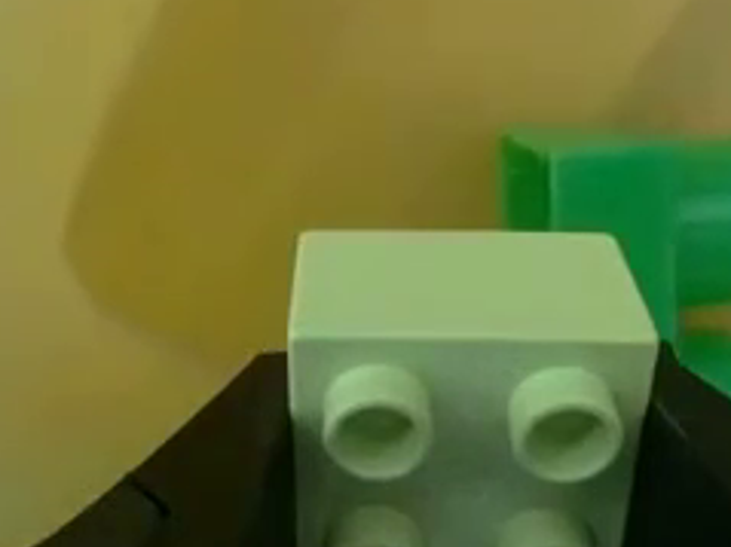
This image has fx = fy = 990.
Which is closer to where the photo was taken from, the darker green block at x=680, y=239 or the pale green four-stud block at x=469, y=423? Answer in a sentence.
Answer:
Depth-wise, of the darker green block at x=680, y=239 and the pale green four-stud block at x=469, y=423, the nearer is the pale green four-stud block.
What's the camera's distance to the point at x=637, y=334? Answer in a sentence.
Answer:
The point at x=637, y=334 lies at roughly 0.088m from the camera.
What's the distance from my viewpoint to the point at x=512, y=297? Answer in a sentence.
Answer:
The camera is separated from the point at x=512, y=297 by 0.093m.
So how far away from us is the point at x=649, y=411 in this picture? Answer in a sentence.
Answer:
Looking through the camera, the point at x=649, y=411 is about 0.089m away.
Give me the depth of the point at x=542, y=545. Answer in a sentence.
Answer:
The z-distance from the camera to the point at x=542, y=545 is 0.091m.
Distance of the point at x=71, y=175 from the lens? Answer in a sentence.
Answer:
The depth of the point at x=71, y=175 is 0.178m.
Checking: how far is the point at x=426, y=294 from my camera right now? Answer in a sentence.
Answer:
The camera is separated from the point at x=426, y=294 by 0.093m.
